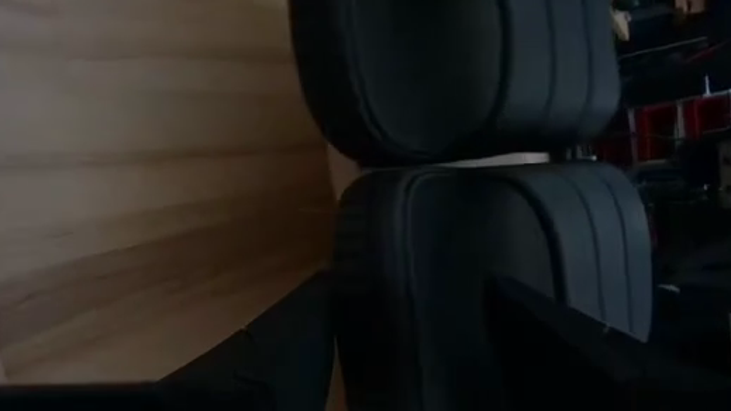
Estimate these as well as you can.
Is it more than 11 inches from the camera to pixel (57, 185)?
no

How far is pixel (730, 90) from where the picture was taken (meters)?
roughly 3.118 meters

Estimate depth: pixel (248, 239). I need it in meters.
roughly 0.172 meters

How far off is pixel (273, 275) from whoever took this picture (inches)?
roughly 7.1 inches

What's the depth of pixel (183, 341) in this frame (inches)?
roughly 5.8 inches

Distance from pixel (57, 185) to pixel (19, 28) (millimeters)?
roughly 42 millimeters

